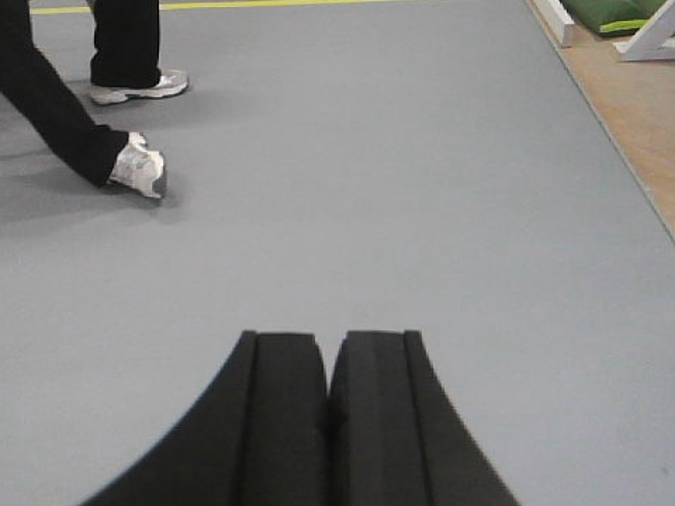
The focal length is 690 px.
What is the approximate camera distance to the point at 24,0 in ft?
5.118

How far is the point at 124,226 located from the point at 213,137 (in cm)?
42.3

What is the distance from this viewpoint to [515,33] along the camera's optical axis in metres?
2.352

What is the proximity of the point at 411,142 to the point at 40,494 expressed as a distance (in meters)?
1.190

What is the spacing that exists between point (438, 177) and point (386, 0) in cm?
122.3

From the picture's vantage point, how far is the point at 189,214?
5.384 ft

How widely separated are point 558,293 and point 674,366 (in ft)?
0.790

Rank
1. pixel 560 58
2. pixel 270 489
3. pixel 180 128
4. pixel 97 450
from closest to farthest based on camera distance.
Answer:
1. pixel 270 489
2. pixel 97 450
3. pixel 180 128
4. pixel 560 58

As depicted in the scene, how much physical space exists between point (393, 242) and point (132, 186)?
0.632m

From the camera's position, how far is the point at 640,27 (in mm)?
2241

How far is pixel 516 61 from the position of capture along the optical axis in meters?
2.185

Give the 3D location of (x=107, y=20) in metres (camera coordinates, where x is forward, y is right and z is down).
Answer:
(1.917, -0.646, -0.653)

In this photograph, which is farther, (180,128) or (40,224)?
(180,128)

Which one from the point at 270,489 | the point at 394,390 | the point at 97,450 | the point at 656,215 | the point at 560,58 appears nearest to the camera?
the point at 270,489

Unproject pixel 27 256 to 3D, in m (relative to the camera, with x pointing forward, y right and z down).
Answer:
(1.552, -0.688, 0.007)

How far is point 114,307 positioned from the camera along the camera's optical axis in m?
1.411

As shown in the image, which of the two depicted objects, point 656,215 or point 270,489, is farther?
point 656,215

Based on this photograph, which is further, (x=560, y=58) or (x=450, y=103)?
(x=560, y=58)

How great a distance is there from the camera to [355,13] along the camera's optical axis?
2562 millimetres

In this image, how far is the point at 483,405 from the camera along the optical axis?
1.188 m

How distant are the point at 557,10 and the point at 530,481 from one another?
1689mm

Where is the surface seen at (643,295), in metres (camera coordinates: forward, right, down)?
(1.366, 0.590, 0.082)

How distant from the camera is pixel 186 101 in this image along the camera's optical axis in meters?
2.082
